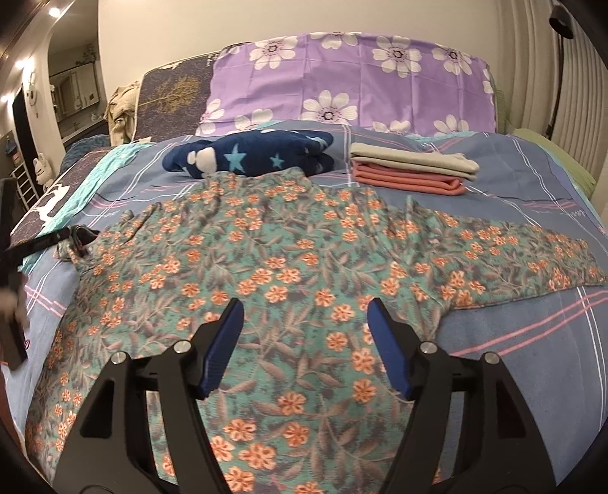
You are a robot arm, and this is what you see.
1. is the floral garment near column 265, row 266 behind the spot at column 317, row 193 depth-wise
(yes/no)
No.
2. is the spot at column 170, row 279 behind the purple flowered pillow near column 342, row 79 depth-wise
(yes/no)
No.
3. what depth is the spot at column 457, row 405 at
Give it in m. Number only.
0.116
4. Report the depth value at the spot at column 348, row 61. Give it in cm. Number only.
80.3
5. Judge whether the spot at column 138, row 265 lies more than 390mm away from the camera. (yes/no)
No.
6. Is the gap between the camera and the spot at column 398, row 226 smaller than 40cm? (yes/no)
Yes.
